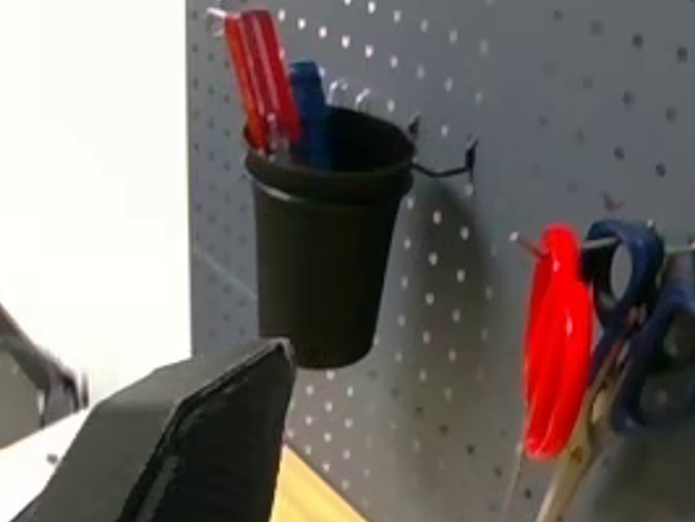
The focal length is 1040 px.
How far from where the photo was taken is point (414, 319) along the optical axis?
2.003 ft

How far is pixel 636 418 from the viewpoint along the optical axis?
434 mm

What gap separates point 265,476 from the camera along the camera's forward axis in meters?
0.097

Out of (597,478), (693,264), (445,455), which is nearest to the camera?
(693,264)

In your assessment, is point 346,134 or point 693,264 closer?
point 693,264

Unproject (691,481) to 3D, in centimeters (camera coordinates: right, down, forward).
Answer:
(15.6, 10.1, 44.6)

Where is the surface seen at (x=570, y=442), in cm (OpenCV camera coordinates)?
(10.2, 8.4, 46.0)

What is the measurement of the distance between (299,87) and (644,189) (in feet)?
0.559

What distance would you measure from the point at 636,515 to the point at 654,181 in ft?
0.559

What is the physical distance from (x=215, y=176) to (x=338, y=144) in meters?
0.263

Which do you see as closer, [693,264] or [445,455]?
[693,264]

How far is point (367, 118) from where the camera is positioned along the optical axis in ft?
1.772

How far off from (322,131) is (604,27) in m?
0.145

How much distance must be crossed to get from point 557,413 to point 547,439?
0.019 meters

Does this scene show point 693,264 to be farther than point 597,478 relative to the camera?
No

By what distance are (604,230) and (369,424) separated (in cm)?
31.0

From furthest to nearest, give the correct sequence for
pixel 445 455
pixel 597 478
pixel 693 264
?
pixel 445 455 → pixel 597 478 → pixel 693 264

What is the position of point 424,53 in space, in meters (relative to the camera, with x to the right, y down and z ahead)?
(0.042, -0.109, 0.547)

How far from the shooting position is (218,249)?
0.810 meters

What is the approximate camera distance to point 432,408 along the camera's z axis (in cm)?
61.7

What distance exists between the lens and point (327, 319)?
0.534 metres

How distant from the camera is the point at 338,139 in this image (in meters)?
0.543

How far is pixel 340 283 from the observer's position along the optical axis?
0.517m
